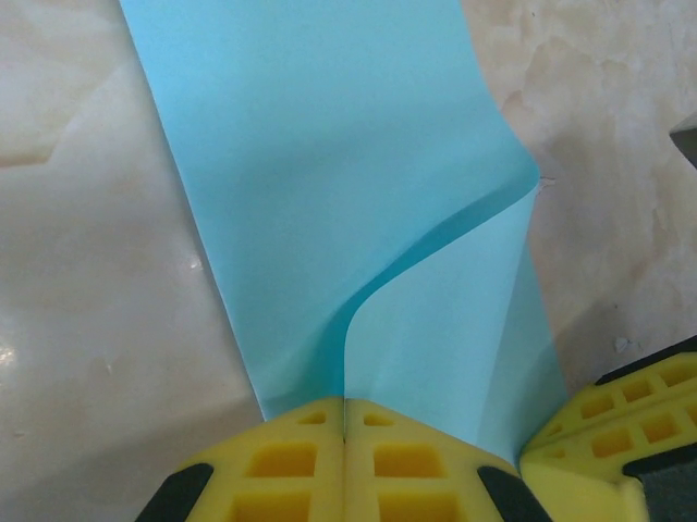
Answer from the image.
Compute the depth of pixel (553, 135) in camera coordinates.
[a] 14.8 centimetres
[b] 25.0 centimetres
a
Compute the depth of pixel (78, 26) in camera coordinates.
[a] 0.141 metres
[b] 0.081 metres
b
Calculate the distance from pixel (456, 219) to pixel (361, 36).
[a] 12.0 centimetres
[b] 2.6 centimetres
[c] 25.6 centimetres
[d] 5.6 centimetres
d
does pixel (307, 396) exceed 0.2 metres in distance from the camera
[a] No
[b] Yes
a
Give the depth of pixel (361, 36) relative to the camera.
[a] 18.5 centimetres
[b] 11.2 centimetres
b
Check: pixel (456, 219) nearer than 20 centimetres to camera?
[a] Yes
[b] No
a
